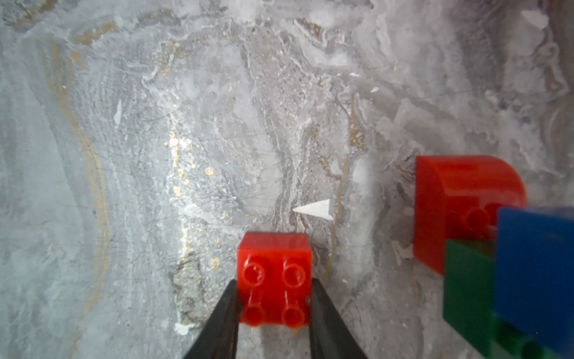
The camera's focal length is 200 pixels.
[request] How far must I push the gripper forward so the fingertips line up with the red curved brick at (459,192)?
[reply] Around 0.7 cm.
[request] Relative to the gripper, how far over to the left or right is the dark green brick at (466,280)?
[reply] Right: 7.0 cm.
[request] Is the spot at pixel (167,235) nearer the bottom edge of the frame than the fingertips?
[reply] No.
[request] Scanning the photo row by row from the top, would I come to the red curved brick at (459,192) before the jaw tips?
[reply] Yes.
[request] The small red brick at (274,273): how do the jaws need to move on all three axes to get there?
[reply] Left: 0.1 cm / up: 1.6 cm / back: 0.4 cm.
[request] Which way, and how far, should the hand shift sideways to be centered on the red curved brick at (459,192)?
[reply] Right: 7.3 cm.
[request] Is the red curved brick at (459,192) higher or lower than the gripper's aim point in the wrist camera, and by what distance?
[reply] Up: 4.6 cm.
